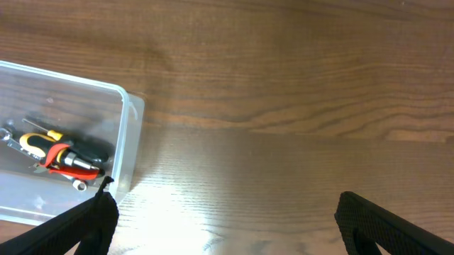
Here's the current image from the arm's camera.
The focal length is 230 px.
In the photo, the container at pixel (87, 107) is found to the left of the gripper.
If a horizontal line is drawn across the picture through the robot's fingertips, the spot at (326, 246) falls below it.
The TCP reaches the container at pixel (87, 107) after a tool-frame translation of 8.7 inches left, 2.1 inches down and 10.7 inches forward.
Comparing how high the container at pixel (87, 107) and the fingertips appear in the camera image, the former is higher.
